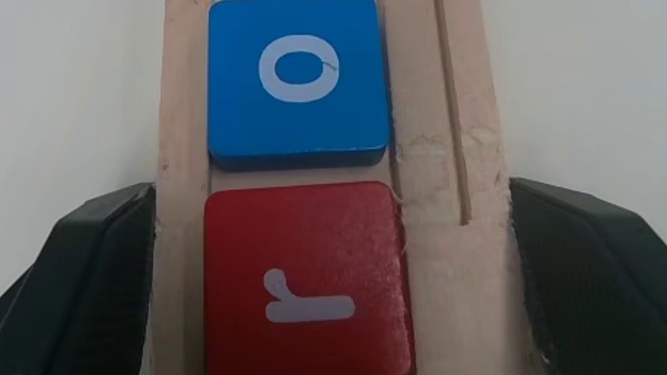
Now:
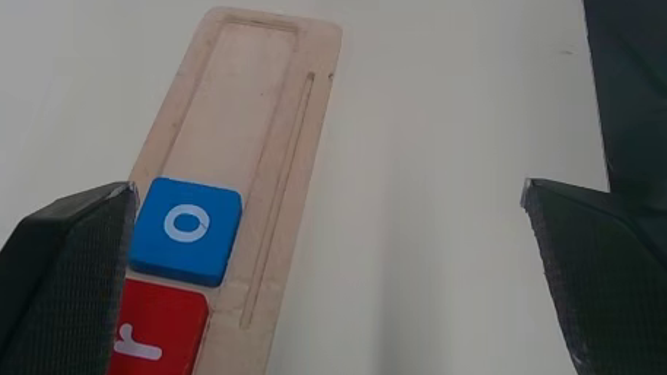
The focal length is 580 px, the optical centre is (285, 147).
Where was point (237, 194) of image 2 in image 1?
moved
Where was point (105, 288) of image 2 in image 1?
on the gripper
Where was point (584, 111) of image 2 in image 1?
out of view
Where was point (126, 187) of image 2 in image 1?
on the gripper
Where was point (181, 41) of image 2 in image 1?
out of view
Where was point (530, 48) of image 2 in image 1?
out of view
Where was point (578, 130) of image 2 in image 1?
out of view
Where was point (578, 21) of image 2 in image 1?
out of view
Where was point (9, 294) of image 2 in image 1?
on the gripper
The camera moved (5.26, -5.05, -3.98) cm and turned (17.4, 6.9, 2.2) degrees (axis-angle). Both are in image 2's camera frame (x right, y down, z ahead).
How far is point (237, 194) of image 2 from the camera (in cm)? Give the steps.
Match in image 1: it moved, so can't triangulate
Depth ≈ 18.6 cm
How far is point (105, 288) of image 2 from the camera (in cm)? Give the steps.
Match in image 1: it moves with the camera, so can't triangulate
Depth ≈ 8.7 cm
